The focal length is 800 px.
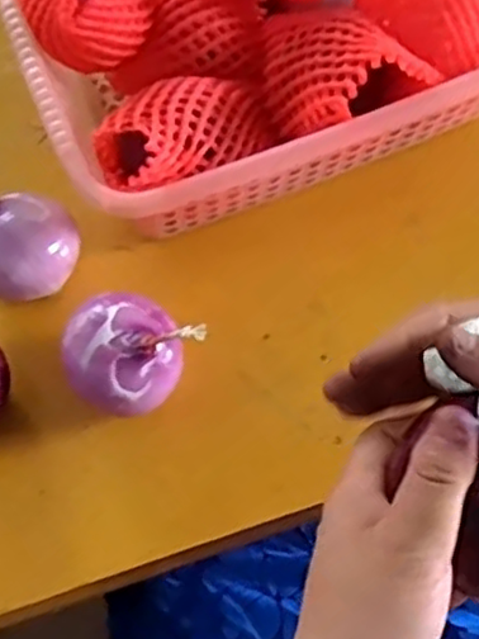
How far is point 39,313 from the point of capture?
0.522 m

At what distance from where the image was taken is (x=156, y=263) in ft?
1.726

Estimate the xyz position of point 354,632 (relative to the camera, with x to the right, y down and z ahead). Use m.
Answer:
(0.038, 0.104, 0.262)

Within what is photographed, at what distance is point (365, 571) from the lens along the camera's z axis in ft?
0.892

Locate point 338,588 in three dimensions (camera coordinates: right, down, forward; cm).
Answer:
(3.5, 9.3, 27.4)

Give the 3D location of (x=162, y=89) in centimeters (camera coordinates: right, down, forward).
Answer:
(-4.6, -13.7, 48.8)

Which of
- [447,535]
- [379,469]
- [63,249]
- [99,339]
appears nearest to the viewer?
[447,535]

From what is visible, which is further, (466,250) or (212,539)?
(466,250)

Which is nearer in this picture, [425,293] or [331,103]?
[331,103]

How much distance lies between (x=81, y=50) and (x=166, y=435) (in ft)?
0.790

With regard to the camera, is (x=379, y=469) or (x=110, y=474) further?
(x=110, y=474)

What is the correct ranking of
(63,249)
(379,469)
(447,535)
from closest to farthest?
(447,535) < (379,469) < (63,249)

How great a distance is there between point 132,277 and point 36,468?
137mm

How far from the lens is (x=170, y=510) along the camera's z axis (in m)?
0.464

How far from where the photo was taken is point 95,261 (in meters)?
0.534

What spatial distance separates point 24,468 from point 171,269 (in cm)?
15.5

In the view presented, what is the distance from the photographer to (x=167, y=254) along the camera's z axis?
0.527 metres

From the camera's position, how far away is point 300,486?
1.509 ft

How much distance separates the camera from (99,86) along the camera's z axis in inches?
23.12

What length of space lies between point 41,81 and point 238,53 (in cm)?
12.8

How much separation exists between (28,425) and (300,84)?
0.263m

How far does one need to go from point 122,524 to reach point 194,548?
4.4 cm

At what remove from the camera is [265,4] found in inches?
21.43
